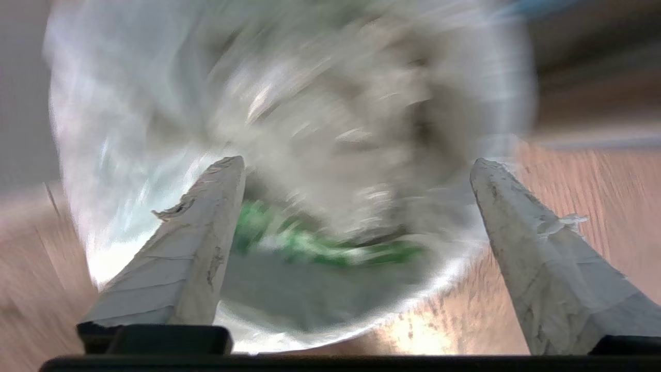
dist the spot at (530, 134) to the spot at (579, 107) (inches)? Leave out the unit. 4.4
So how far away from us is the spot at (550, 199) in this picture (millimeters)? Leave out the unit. 464
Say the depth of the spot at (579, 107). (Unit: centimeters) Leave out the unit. 32.3
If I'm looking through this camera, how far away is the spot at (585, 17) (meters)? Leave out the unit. 0.264
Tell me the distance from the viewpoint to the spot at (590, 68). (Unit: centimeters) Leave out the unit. 27.9
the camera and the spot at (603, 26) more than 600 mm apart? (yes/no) No.
